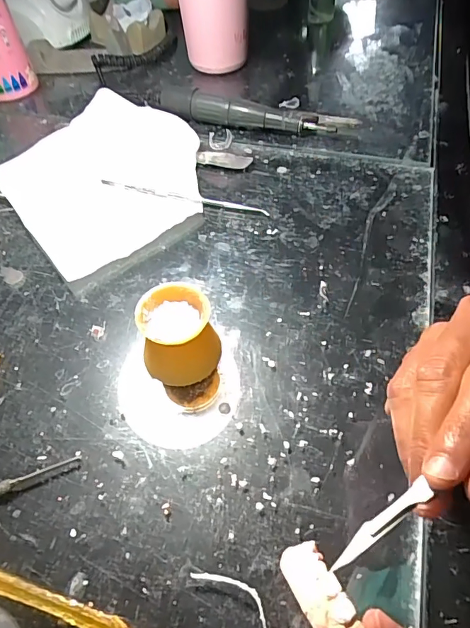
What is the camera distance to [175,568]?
0.738 feet

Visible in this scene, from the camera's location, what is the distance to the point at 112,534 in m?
0.237

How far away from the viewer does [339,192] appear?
39.0 cm

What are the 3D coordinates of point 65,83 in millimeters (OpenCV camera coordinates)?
(-203, -276, 533)

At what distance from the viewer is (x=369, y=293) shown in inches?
12.78

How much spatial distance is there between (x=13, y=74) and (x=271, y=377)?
45.5cm

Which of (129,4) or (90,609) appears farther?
(129,4)

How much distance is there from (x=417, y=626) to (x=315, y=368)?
14.2cm

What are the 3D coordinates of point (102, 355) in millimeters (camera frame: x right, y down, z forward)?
(-90, 28, 302)

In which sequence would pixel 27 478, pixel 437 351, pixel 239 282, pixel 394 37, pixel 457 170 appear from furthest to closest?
pixel 394 37 > pixel 457 170 > pixel 239 282 > pixel 27 478 > pixel 437 351

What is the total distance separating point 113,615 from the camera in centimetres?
20.9

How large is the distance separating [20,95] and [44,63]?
0.057 metres

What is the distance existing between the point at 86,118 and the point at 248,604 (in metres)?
0.421

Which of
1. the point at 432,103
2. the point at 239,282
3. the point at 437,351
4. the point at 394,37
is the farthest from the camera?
the point at 394,37

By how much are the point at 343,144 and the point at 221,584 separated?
37.7 cm

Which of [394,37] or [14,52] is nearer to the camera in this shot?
[14,52]

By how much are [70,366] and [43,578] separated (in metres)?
0.123

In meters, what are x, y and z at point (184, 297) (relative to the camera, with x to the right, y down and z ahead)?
(-0.032, -0.010, 0.279)

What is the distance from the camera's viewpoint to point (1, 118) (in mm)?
485

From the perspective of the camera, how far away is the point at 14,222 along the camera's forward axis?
0.382 meters

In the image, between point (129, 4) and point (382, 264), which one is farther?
point (129, 4)

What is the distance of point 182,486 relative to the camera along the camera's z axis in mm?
249

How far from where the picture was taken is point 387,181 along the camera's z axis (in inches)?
15.43
